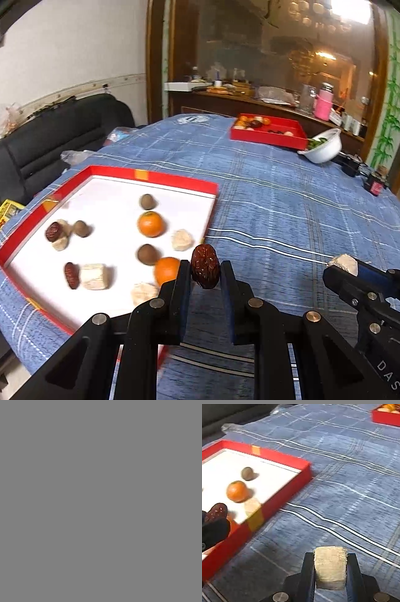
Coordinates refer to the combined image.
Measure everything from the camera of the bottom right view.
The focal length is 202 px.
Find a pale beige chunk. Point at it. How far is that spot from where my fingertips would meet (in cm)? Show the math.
Where the fingertips would meet: at (330, 567), depth ≈ 12.9 cm
Pale beige chunk: at (331, 567), depth ≈ 10.5 cm
Ahead = object depth − fingertip depth = 10.5 − 12.9 = -2.4 cm
Right of the fingertips ≈ 0.0 cm
Down from the fingertips ≈ -0.7 cm
Straight-line distance = √(ahead² + right² + down²) = √((-2.4)² + 0.0² + (-0.7)²) = 2.5 cm
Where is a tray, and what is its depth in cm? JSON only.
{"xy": [279, 462], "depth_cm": 34.4}
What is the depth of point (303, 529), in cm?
24.5
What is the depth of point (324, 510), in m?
0.268
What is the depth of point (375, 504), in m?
0.275
